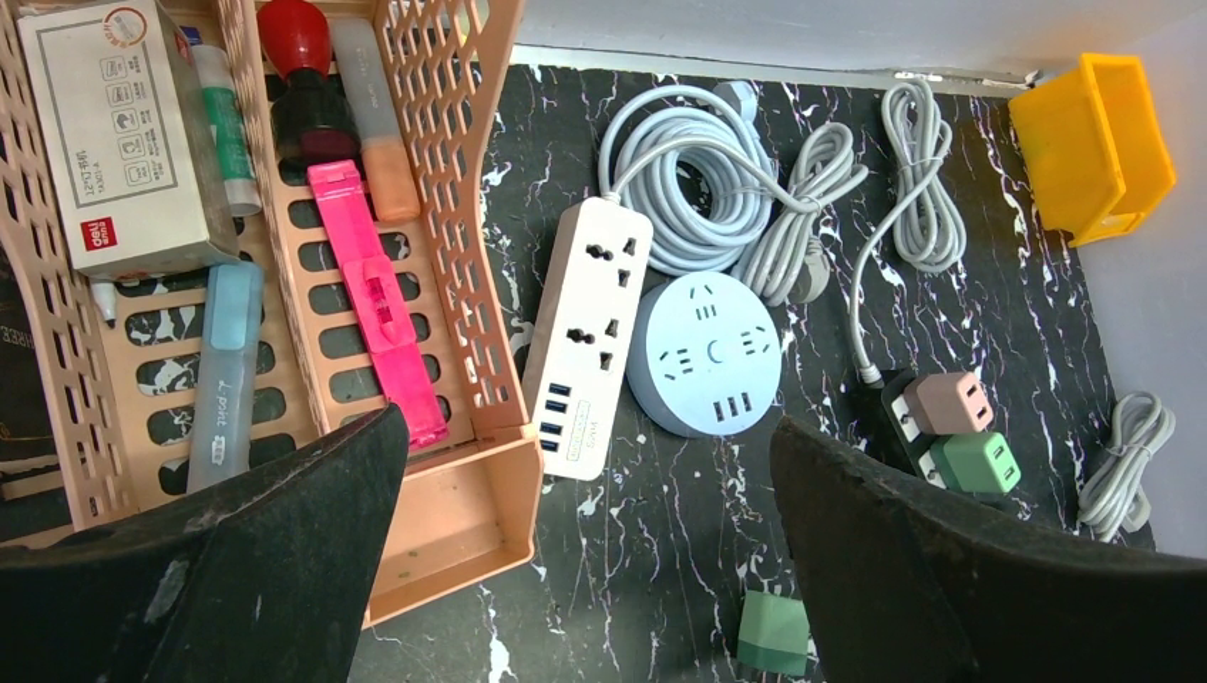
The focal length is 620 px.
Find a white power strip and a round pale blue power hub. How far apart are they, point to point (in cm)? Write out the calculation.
White power strip: at (605, 234), depth ≈ 35.4 cm
Round pale blue power hub: at (702, 370), depth ≈ 39.2 cm
Difference across the image ≈ 10.1 cm
Depth difference = 39.2 − 35.4 = 3.8 cm
Total distance = √(difference across the image² + depth difference²) = √(10.1² + 3.8²) = 10.8 cm
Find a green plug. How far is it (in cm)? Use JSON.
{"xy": [974, 458], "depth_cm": 44.1}
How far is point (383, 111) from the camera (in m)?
0.334
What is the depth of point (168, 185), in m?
0.258
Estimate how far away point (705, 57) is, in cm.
47.7
